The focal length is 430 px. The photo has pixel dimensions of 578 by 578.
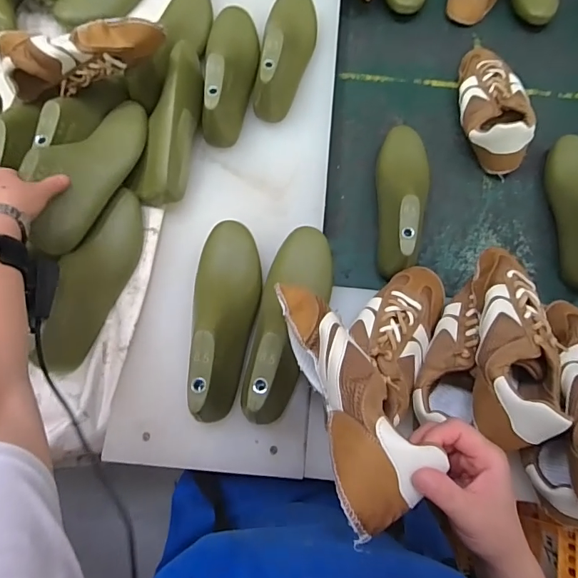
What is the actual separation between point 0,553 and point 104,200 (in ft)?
1.444

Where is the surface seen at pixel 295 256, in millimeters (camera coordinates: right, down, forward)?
(9, -42, 561)

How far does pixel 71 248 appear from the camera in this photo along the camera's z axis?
1.764 feet

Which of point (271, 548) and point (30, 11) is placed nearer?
point (271, 548)

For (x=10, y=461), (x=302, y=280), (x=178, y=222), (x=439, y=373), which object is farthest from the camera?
(x=178, y=222)

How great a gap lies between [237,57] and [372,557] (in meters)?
0.665

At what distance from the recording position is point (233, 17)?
699mm

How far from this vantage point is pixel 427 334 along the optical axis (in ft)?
1.778

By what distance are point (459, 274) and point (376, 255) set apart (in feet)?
0.408

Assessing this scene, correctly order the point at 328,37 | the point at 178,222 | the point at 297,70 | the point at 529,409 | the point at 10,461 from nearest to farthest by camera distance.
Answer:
1. the point at 10,461
2. the point at 529,409
3. the point at 178,222
4. the point at 297,70
5. the point at 328,37

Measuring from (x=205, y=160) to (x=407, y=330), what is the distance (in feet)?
1.252

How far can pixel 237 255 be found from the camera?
57.1 cm

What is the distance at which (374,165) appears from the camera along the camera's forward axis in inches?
27.69

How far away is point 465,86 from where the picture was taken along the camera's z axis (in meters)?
0.733

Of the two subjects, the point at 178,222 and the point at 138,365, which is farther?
the point at 178,222

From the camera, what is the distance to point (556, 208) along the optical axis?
659mm

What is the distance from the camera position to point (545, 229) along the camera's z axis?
674 millimetres

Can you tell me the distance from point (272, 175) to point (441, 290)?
296 mm

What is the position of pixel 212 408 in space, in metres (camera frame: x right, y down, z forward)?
(-0.085, 0.132, 0.480)

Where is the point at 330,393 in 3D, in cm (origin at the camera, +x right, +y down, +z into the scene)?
(3.4, 8.5, 35.2)

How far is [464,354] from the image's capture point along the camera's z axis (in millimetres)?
491

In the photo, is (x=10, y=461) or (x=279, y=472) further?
(x=279, y=472)

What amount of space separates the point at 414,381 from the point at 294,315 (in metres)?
0.199
